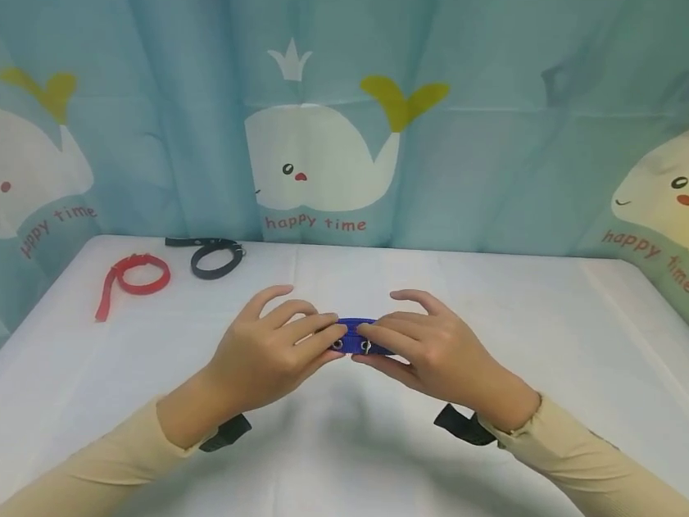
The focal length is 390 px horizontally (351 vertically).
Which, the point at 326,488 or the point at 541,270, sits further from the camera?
the point at 541,270

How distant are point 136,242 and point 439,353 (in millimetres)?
575

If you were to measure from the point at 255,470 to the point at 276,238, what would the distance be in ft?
1.349

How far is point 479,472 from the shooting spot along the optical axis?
1.445ft

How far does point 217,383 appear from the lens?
0.288 m

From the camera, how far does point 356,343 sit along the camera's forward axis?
33.5 cm

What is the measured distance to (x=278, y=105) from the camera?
0.488 meters

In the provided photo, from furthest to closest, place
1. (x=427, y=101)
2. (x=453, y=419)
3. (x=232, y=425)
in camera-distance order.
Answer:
(x=427, y=101) → (x=453, y=419) → (x=232, y=425)

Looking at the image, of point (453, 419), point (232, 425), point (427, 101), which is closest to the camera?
point (232, 425)

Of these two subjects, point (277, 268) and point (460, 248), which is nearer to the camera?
point (277, 268)

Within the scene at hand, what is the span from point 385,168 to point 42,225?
23.26 inches

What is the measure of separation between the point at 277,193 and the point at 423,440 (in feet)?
1.407

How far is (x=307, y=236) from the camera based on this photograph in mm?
711

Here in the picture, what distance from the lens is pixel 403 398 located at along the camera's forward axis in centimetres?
49.7

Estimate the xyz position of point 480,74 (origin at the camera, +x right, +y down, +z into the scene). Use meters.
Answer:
(0.163, -0.248, 0.487)

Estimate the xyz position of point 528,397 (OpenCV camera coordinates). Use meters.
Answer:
(0.145, 0.123, 0.326)

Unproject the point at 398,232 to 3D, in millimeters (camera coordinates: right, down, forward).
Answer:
(97, -52, 713)

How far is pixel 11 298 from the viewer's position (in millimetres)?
510

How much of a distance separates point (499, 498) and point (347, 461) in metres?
0.161

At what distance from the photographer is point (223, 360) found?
292 millimetres

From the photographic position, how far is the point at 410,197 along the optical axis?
64.7 centimetres

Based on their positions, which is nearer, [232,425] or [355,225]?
[232,425]

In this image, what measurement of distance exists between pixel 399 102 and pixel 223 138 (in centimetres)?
24.5
